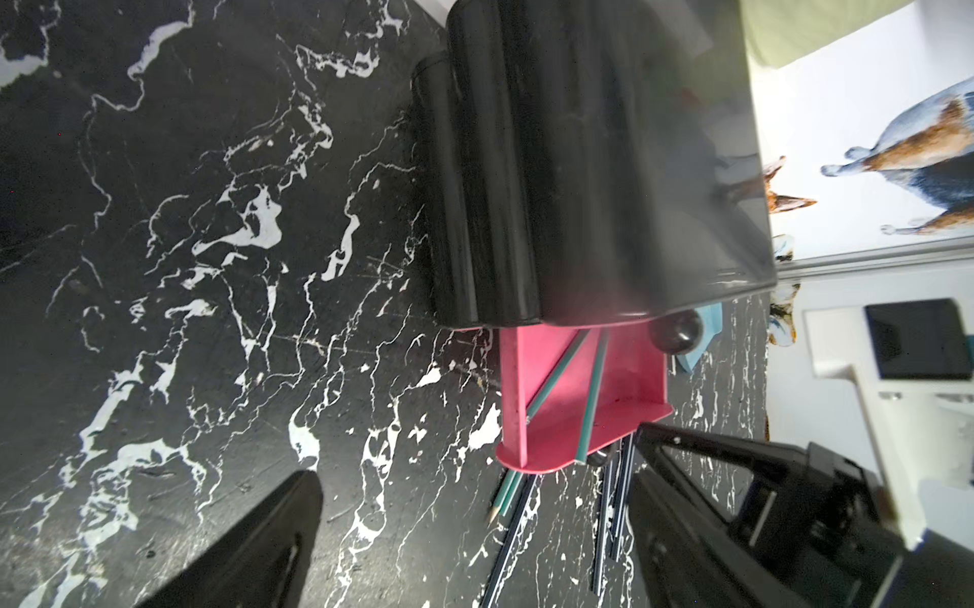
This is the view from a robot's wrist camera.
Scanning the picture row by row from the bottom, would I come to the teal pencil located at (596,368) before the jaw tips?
no
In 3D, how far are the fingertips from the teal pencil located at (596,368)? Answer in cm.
approx. 20.0 centimetres
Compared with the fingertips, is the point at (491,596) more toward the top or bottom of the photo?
bottom
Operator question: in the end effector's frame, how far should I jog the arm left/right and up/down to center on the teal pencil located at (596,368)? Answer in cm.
right 9.6 centimetres / down 8.1 centimetres
